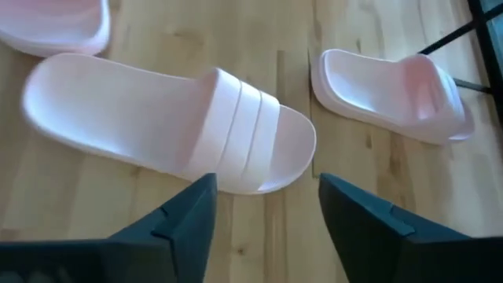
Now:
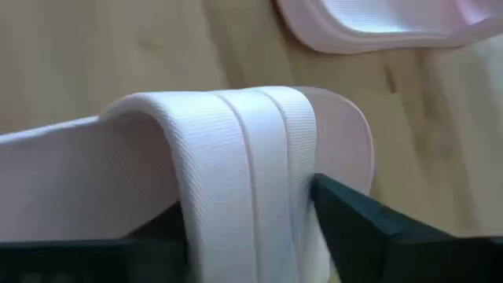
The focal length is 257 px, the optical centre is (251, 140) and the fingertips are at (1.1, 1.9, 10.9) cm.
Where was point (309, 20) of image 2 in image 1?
[322, 88]
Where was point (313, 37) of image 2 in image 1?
[322, 97]
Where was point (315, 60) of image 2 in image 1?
[322, 111]
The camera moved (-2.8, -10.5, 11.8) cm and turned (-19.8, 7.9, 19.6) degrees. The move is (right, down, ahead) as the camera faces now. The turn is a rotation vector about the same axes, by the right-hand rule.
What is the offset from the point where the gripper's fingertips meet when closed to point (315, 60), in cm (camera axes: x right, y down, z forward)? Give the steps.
Same point in image 1: (322, 111)
Lens distortion: small
Without the rotation = (322, 111) rotated by (19.8, -7.9, -19.6) degrees = (260, -2)
Shift in y = -2 − 60 = -62 px
Pixels from centre = -2 − 140 = -142 px
Depth = (focal length × move down − pixels from centre × move ahead) ÷ shift = (257 × (-10.5) − (-142) × 11.8) ÷ (-62) = (-2698.5 − (-1675.6)) ÷ (-62) = -1022.9 ÷ (-62) = 16.5 cm
Right of the camera = (x − centre x) × depth ÷ focal length = (315 − 251) × 16.5 ÷ 257 = 4.1 cm
Down from the camera = (y − centre y) × depth ÷ focal length = (60 − 140) × 16.5 ÷ 257 = -5.1 cm
From the fingertips = (right, down, depth) − fingertips = (4.1, -5.1, 16.5) − (1.1, 1.9, 10.9) = (3.0, -7.0, 5.6) cm
Is that point where the fingertips would close? no
